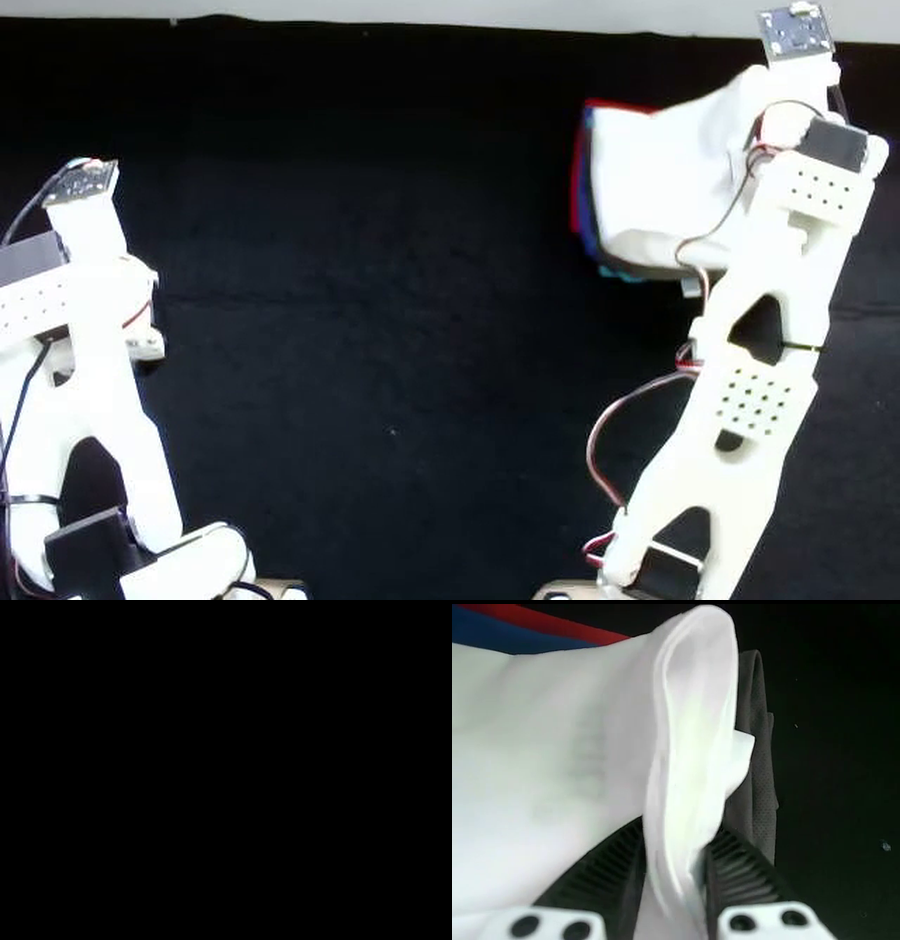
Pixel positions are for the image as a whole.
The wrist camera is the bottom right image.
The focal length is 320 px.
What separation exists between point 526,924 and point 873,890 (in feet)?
0.90

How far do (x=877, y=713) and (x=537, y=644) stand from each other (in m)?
0.27

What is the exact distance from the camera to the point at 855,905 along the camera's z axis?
0.821 ft

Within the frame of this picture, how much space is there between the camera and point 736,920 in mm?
76

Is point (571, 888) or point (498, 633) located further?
point (498, 633)

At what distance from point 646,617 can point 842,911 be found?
0.867 ft

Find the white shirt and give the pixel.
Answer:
[558, 758]

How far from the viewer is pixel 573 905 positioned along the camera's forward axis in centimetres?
8.2

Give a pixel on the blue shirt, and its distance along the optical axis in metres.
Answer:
(494, 640), 0.196 metres

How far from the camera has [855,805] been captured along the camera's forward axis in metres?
0.26

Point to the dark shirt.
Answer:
(756, 744)

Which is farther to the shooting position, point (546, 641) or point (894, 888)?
point (894, 888)

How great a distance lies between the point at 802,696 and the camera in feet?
0.83

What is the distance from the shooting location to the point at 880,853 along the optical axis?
0.26 metres

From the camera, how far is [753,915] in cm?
7.5

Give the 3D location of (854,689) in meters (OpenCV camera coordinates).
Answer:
(0.153, -0.065, 0.269)

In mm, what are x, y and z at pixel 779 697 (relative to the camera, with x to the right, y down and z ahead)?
(84, -54, 249)

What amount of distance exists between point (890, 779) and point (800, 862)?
0.364 feet

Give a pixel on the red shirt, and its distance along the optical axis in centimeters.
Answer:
[558, 621], 20.7 centimeters

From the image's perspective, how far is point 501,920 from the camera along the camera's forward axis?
0.237 ft
